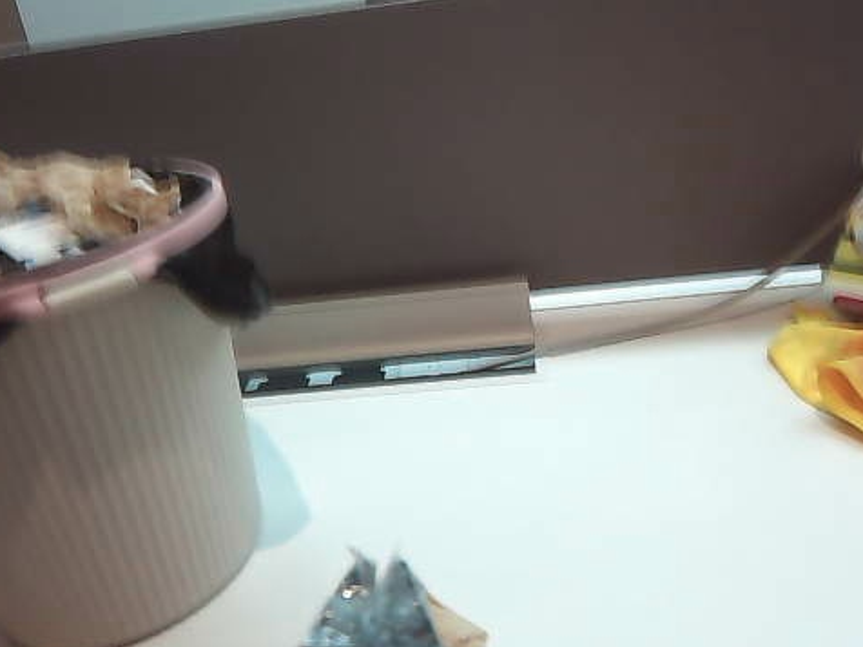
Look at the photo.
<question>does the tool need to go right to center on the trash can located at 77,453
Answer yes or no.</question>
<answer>No.</answer>
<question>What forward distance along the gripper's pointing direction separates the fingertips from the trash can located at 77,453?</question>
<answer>Around 27.9 cm forward.</answer>
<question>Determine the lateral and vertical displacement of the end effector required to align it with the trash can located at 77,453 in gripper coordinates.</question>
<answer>It's 21.2 cm left and 26.3 cm down.</answer>
